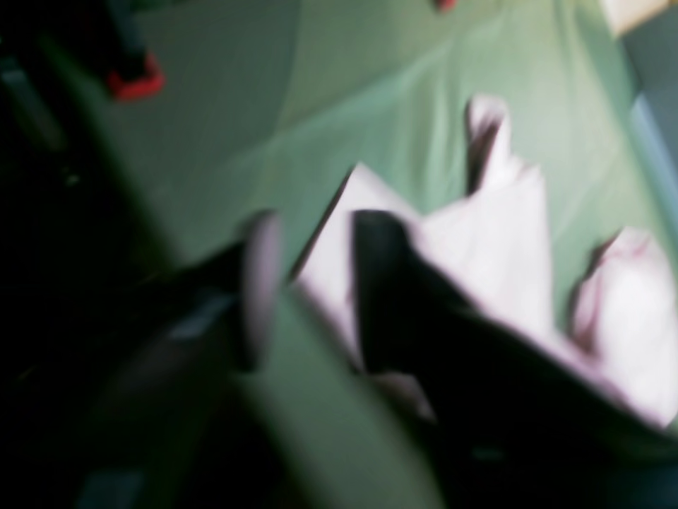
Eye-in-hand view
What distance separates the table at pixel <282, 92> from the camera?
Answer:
about 29.7 cm
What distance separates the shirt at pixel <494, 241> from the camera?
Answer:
about 39.3 cm
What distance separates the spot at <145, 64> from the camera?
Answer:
about 22.0 cm
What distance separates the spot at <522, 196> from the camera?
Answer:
about 44.8 cm
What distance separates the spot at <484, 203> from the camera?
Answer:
about 40.1 cm
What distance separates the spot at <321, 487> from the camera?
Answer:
about 23.0 cm
